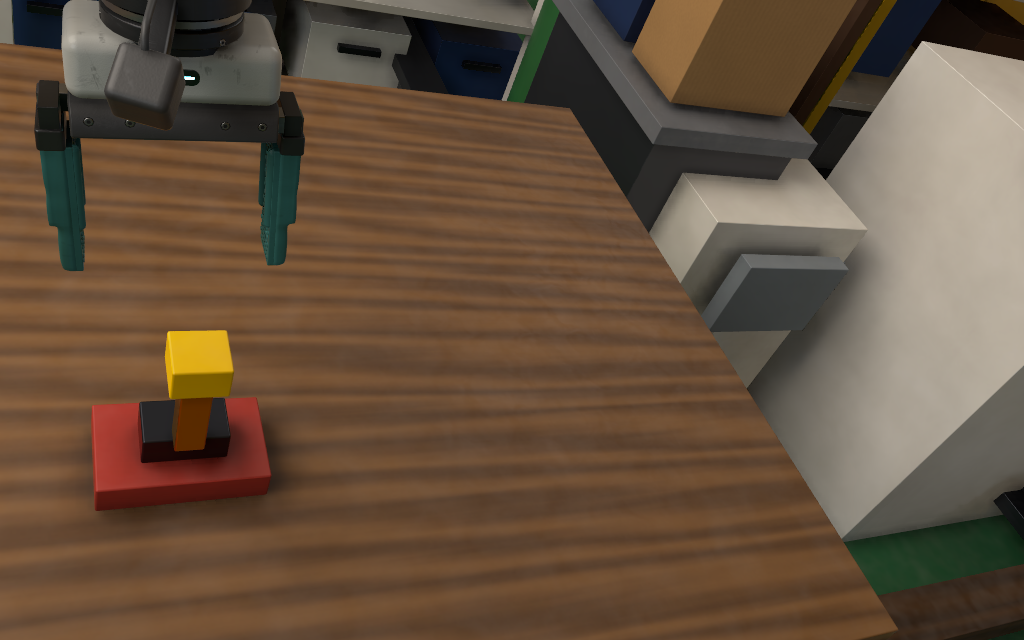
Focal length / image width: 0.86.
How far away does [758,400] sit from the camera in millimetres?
2331

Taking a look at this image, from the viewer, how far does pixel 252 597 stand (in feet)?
2.379

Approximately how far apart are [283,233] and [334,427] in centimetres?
40.5

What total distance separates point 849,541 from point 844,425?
28.6cm

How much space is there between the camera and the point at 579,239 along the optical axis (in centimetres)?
124.3

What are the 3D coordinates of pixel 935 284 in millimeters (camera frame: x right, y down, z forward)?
(885, -74, 1859)

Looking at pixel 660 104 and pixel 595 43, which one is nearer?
pixel 660 104

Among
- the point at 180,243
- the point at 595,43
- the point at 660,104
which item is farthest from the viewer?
the point at 595,43

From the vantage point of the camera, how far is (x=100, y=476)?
72.3 centimetres

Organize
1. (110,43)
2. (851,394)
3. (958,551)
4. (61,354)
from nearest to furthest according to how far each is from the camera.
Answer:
(110,43), (61,354), (851,394), (958,551)

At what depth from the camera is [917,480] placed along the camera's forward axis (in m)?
1.965

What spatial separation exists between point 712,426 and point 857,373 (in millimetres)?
1130

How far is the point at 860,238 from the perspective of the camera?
1864 millimetres

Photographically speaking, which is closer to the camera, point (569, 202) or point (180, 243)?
point (180, 243)

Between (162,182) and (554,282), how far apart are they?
1.612ft

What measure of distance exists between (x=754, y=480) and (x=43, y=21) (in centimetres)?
198.8

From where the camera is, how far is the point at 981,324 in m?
1.767

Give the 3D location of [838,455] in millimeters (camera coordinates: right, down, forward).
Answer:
(769, 319, 2094)

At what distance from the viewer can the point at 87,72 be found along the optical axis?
0.399 metres

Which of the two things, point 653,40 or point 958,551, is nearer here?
point 653,40

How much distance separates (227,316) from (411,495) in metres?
0.277

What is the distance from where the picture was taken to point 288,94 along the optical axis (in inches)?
18.70

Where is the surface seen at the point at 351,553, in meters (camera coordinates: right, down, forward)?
(-0.141, 0.206, 0.783)
